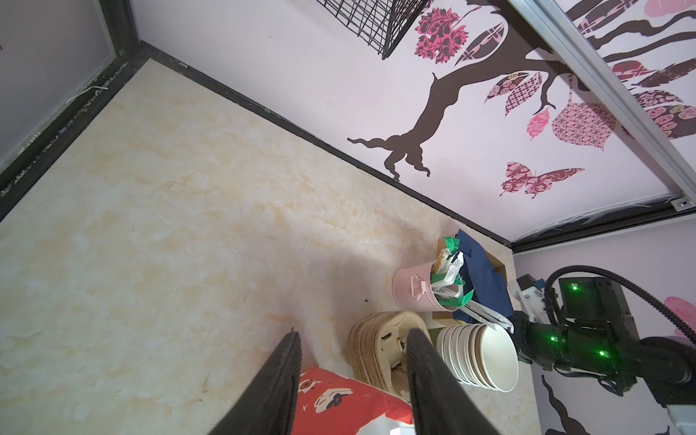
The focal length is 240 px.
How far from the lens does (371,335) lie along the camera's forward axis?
1.220 ft

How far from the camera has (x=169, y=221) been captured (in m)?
0.380

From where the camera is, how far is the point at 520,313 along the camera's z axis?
17.53 inches

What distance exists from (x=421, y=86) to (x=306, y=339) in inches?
19.38

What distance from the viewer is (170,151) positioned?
16.27 inches

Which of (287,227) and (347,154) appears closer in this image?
(287,227)

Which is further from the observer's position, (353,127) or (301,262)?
(353,127)

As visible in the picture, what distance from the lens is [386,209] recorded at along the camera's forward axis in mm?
625

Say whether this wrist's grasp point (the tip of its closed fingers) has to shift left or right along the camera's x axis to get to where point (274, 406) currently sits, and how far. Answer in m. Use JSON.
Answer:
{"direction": "left", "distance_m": 0.021}

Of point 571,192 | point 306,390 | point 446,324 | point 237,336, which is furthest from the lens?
point 571,192

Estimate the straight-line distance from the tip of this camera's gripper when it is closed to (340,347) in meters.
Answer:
0.401

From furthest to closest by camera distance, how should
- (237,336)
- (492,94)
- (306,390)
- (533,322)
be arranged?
(492,94) > (533,322) > (237,336) > (306,390)

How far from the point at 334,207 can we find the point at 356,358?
0.279 m

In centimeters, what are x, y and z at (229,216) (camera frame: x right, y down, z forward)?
(-21.3, 1.3, 42.7)

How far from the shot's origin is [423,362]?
0.251 ft

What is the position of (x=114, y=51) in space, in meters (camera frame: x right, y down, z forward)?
(-0.436, -0.271, 0.447)

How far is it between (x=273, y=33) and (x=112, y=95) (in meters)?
0.283

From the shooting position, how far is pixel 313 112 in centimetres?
55.8

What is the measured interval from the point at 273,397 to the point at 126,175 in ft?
1.488

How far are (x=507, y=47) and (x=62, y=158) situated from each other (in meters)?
0.692

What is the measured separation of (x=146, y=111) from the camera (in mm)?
415

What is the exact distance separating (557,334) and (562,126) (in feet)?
1.276

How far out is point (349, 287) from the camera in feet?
1.632

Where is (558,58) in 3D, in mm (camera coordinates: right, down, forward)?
(348, -235, 407)

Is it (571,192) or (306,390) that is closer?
(306,390)

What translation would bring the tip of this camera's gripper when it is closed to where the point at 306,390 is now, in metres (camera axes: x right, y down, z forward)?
(-0.050, 0.142, 0.180)

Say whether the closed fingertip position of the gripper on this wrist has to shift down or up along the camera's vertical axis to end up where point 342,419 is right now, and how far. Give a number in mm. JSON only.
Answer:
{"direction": "down", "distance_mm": 108}
